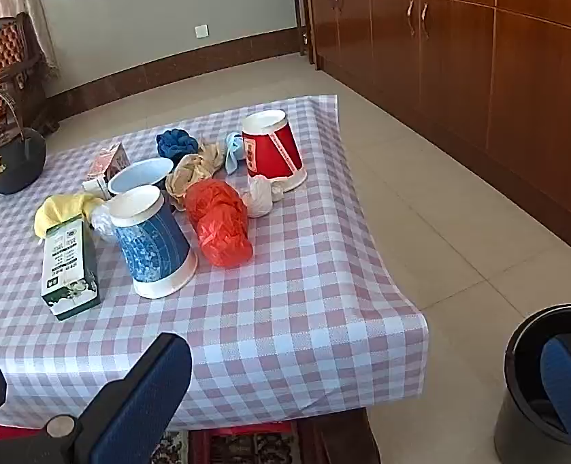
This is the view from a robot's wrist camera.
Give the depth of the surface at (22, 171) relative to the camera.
0.65m
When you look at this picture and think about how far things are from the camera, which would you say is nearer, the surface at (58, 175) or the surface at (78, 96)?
the surface at (58, 175)
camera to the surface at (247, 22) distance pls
2.65m
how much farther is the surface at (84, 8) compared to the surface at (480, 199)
1.13m
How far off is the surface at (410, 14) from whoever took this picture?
1.28m
